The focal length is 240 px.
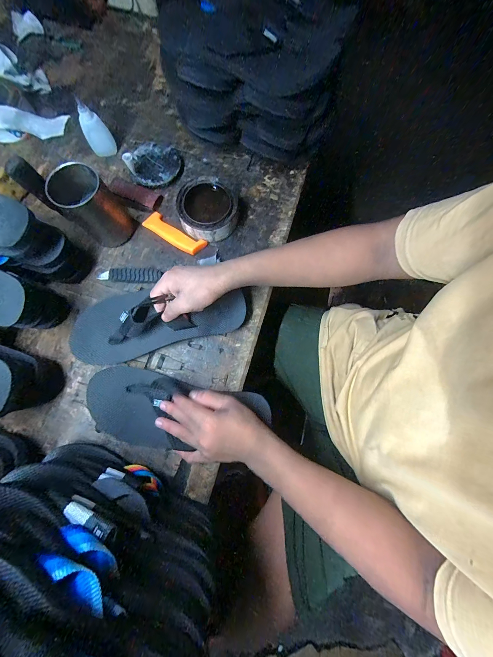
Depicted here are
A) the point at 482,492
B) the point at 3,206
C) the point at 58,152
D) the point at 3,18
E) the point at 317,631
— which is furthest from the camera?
the point at 3,18

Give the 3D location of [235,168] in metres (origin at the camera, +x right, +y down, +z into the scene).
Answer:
(-0.022, -0.327, 0.499)

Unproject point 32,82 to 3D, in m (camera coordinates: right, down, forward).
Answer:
(-0.435, -0.500, 0.496)

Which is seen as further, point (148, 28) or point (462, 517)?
point (148, 28)

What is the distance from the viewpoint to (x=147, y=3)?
56.1cm

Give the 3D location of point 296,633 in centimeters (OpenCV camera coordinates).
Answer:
(5.5, 33.5, 26.8)

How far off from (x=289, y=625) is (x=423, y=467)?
0.762 ft

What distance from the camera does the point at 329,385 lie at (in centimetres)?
43.1

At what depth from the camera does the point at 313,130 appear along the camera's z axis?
427 mm

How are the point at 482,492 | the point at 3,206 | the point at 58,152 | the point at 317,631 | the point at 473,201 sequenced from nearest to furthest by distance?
1. the point at 482,492
2. the point at 473,201
3. the point at 317,631
4. the point at 3,206
5. the point at 58,152

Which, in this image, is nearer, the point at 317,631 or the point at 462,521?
the point at 462,521

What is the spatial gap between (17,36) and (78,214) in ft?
1.795

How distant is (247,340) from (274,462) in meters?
0.194

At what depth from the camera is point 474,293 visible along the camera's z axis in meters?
0.230

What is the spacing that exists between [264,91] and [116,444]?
0.612 m

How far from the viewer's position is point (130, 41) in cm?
54.4

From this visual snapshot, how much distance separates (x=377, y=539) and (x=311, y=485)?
0.082 metres

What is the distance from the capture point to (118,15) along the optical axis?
0.577 metres

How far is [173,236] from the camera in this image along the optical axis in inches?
17.61

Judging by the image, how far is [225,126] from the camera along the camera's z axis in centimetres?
46.4

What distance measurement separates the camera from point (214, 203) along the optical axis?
1.472 ft

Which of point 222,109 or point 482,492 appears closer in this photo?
point 482,492

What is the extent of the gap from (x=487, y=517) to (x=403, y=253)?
0.872 feet
